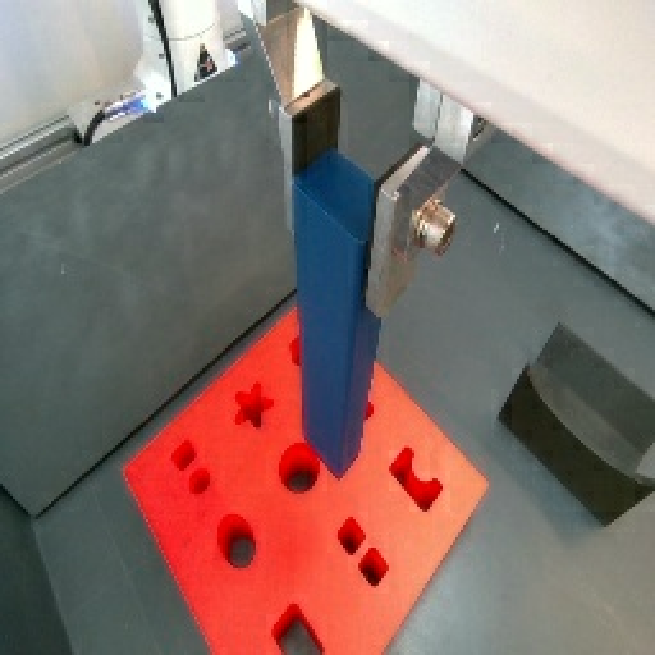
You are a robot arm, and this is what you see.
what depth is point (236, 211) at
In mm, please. The camera is 460 millimetres from point (236, 211).
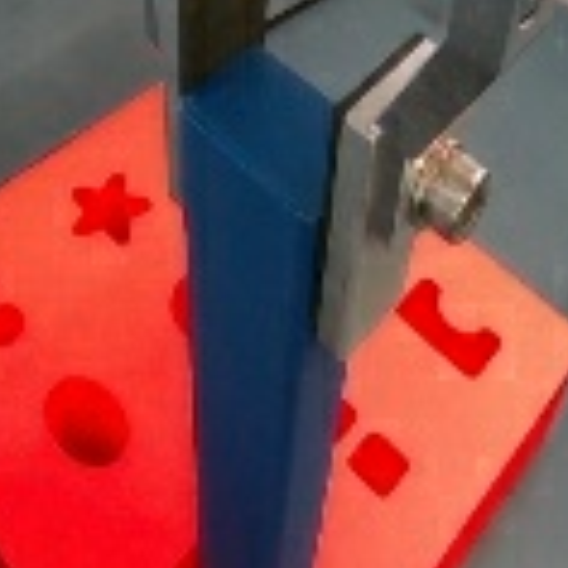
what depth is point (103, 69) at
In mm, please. The camera is 453 millimetres from point (103, 69).
